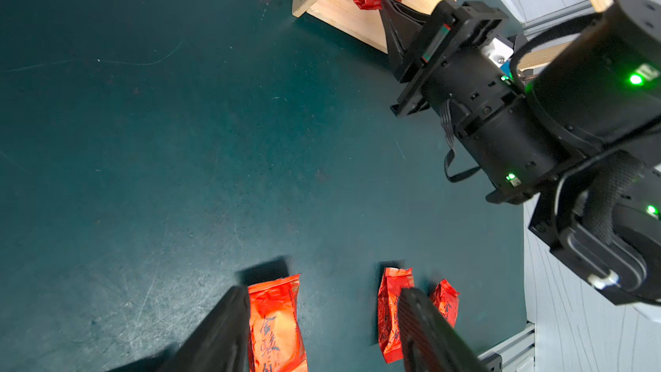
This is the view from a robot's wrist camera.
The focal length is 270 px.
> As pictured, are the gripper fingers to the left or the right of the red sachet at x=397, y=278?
left
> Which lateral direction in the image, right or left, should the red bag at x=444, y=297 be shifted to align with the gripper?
left
